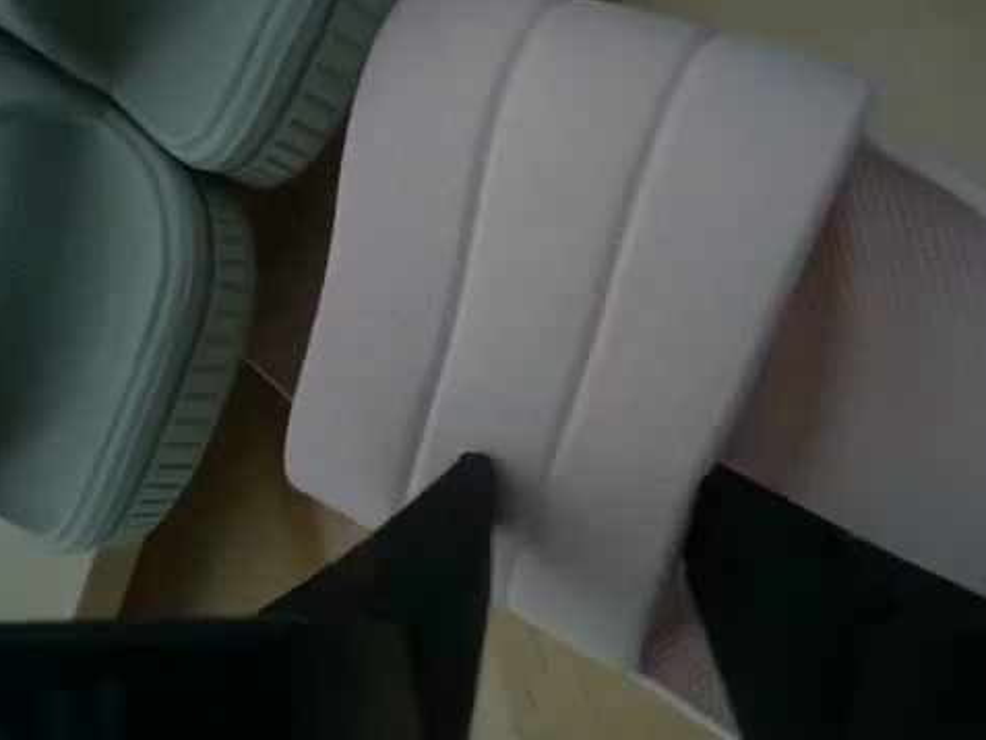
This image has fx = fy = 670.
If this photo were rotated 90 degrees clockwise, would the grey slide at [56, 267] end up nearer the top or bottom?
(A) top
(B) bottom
(A)
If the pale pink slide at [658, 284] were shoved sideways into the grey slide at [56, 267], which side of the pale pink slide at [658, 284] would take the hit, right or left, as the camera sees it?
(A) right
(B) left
(B)
